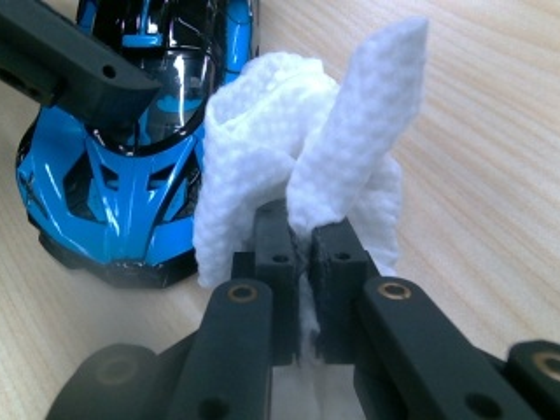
- the wipe at (296, 165) observed depth: 80 millimeters
- depth reading for the point at (100, 293): 110 millimeters
- nearer to lens (the toy car at (130, 175) / the point at (545, 84)): the toy car at (130, 175)
- the toy car at (130, 175) → the point at (545, 84) length: 150 millimeters
- the point at (88, 91) / the wipe at (296, 165) distance: 49 millimeters
- the point at (18, 30) distance to camera: 73 millimeters
- the point at (125, 112) range from camera: 89 millimeters
